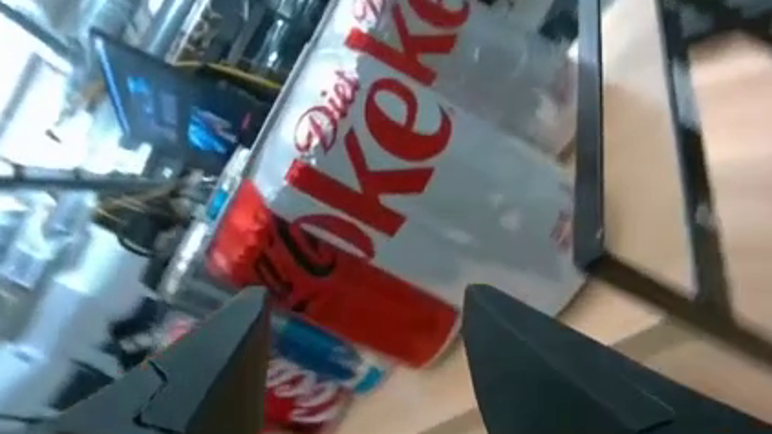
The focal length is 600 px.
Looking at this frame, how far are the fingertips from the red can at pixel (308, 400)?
10.9 inches
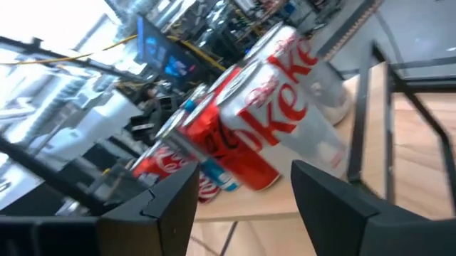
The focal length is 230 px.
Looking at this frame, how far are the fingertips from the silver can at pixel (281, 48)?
6.4 inches
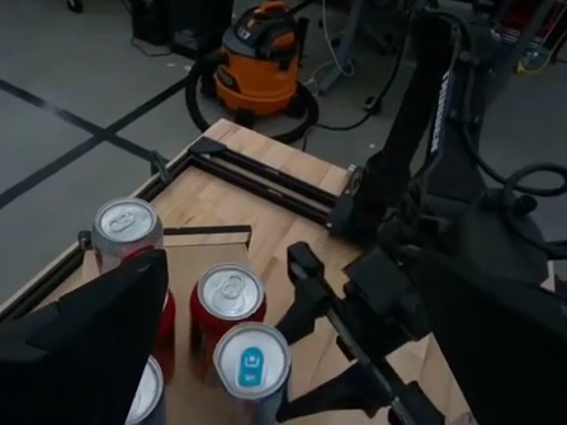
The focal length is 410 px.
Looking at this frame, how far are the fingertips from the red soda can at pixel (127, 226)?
11.4 inches
